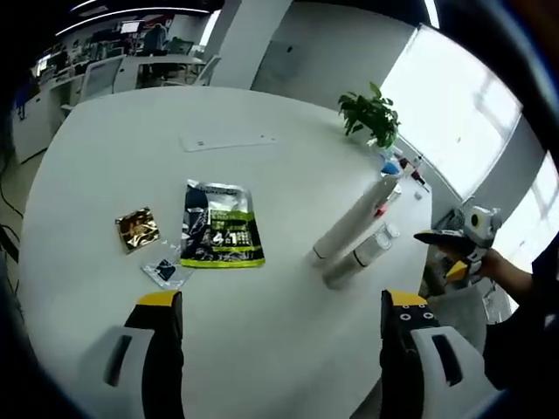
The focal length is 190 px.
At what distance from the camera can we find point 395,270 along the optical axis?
0.36 meters

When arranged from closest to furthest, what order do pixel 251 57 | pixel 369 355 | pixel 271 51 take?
pixel 369 355
pixel 251 57
pixel 271 51

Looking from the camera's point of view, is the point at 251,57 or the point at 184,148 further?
the point at 251,57

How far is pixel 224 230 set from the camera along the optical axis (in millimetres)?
264

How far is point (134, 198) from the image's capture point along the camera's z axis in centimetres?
22.9

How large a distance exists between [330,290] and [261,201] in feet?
0.65

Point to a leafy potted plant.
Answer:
(371, 113)

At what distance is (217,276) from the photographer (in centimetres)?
21.7

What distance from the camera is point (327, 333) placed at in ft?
0.70

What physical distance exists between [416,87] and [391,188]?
254.6 centimetres

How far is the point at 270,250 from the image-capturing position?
10.91 inches

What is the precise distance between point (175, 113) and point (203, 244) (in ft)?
1.53

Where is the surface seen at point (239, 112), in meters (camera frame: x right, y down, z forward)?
(-0.160, -0.360, 0.605)

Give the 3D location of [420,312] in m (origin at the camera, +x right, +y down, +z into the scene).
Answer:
(0.072, 0.053, 0.065)

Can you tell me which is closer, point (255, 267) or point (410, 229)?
point (255, 267)

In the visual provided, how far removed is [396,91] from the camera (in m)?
1.71

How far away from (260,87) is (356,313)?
3937 mm

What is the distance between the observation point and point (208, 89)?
0.70 meters
